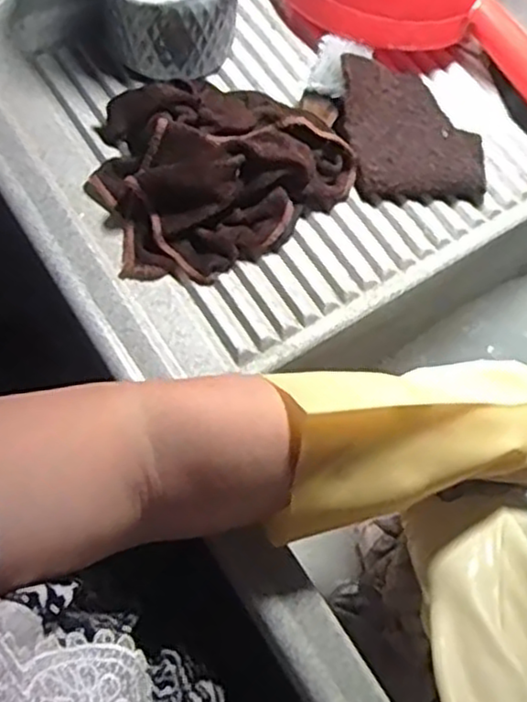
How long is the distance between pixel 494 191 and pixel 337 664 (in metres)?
0.367

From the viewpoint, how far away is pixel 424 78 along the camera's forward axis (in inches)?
23.45

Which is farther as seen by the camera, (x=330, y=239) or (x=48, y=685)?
(x=330, y=239)

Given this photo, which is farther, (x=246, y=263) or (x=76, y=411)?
(x=246, y=263)

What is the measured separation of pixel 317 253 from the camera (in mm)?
524

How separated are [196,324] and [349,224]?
0.475ft

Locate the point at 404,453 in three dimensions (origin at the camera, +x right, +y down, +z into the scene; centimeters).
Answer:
(7.6, 5.5, 39.7)

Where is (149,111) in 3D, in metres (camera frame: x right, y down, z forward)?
(-0.082, -0.173, 0.503)

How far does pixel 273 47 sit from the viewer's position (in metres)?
0.597

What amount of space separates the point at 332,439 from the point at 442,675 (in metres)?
0.137

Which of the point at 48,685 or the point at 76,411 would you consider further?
the point at 76,411

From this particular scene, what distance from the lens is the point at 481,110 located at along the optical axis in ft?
1.984

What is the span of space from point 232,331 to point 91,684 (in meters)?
0.256

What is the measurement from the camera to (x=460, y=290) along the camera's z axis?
23.92 inches

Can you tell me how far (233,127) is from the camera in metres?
0.501

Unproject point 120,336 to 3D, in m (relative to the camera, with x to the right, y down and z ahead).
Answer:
(-0.089, -0.009, 0.439)

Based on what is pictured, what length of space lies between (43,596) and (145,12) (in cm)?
40.3

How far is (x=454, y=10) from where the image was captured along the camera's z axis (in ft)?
1.808

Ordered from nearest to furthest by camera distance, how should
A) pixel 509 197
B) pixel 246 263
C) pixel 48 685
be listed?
1. pixel 48 685
2. pixel 246 263
3. pixel 509 197

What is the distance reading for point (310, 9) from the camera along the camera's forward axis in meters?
0.578

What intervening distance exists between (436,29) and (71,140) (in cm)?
30.1

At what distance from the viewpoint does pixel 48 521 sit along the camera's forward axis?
0.274 m

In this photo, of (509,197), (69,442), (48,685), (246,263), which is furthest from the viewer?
(509,197)
